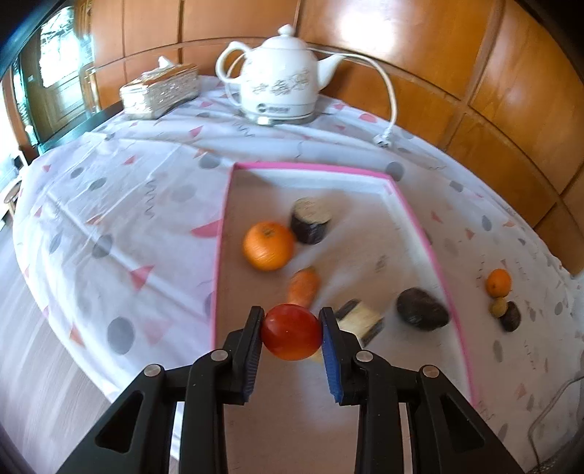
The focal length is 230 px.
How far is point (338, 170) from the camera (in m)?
0.24
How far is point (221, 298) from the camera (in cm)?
15.8
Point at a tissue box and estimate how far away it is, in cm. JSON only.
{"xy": [161, 89], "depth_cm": 32.4}
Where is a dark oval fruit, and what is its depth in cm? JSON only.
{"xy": [418, 308], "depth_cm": 14.9}
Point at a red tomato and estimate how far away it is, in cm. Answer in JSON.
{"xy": [291, 331], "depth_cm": 9.6}
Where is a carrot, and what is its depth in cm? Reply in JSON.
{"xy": [305, 282], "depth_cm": 16.1}
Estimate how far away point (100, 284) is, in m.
0.15
